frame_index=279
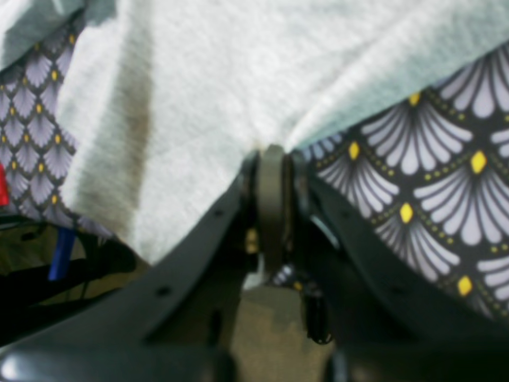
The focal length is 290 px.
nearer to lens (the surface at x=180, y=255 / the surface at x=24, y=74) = The surface at x=180, y=255.
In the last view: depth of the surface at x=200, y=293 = 6.3 cm.
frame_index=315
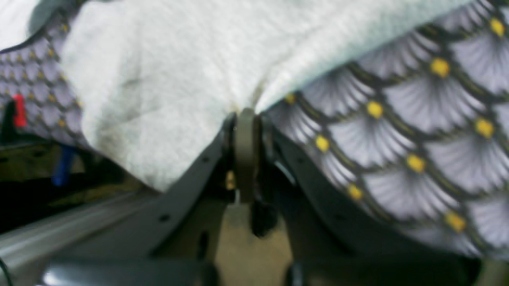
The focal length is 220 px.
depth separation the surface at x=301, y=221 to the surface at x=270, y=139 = 2.1 cm.
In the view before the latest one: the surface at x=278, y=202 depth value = 9.2 cm.
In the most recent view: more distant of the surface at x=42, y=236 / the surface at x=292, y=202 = The surface at x=42, y=236.
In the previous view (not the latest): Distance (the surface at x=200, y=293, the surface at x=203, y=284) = 0.2 cm.
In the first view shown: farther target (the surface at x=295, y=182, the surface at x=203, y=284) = The surface at x=295, y=182.
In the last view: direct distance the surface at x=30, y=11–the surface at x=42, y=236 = 21.4 cm.
